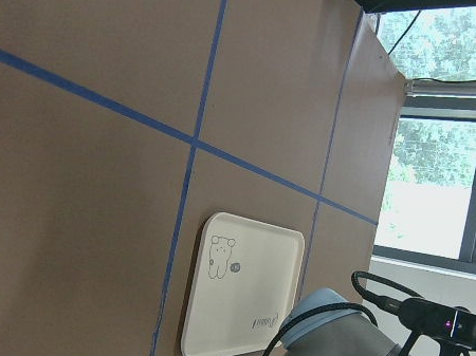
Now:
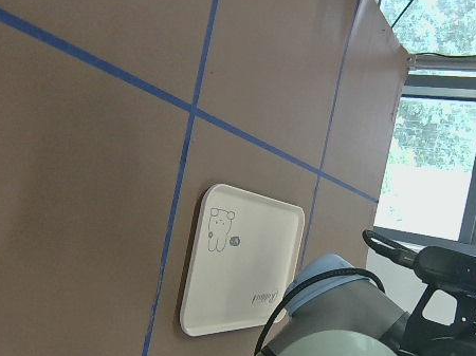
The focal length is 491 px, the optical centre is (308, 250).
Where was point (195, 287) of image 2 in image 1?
[196, 314]
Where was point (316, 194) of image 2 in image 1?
[316, 219]
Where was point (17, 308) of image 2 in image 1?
[21, 341]
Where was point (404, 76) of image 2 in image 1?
[402, 101]
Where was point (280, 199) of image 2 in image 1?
[280, 224]
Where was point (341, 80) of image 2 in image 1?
[339, 107]
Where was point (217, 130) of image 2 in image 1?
[218, 160]
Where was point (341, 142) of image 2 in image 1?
[340, 166]
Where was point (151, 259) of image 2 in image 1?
[153, 288]
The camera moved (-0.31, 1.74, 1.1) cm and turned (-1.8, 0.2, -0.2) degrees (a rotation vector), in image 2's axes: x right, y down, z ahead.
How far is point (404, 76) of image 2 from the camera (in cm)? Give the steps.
Match in image 1: (402, 101)
Lens distortion: small
With the camera's turn undone = (402, 101) rotated by (1.8, -0.2, 0.2) degrees = (402, 84)
Disparity in y = 84 - 76 = 8 px, too small to triangulate
Estimated depth ≈ 130.1 cm
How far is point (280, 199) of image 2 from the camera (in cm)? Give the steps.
Match in image 1: (280, 224)
Lens distortion: small
With the camera's turn undone = (280, 224) rotated by (1.8, -0.2, 0.2) degrees = (278, 208)
Disparity in y = 208 - 199 = 9 px, too small to triangulate
Estimated depth ≈ 86.4 cm
